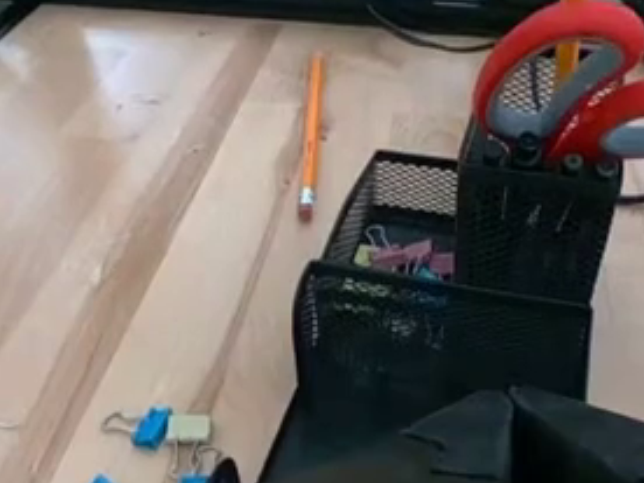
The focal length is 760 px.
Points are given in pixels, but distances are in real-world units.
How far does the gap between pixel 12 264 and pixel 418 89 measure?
26.1 cm

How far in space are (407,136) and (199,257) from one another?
5.95 inches

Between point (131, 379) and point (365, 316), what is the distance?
0.324 feet

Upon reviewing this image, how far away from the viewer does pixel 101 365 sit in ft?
1.03

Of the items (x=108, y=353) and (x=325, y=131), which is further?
(x=325, y=131)

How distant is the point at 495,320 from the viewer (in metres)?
0.26

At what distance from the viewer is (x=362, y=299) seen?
0.28 meters

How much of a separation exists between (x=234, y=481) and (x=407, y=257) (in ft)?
0.45

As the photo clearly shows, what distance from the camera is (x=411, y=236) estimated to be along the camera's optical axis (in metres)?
0.36

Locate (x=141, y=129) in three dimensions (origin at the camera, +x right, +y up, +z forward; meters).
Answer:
(-0.102, 0.064, 0.462)

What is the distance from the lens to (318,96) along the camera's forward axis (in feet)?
1.55

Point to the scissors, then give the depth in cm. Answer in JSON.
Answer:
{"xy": [598, 99], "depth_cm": 22.4}

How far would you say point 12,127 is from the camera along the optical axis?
467 millimetres

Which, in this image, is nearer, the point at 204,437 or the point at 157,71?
the point at 204,437

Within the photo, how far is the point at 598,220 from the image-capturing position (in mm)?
242

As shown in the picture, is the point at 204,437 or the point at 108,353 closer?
the point at 204,437

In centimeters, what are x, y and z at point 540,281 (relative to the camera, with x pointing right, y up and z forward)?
(7.9, -1.4, 26.6)

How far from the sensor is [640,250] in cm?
35.5
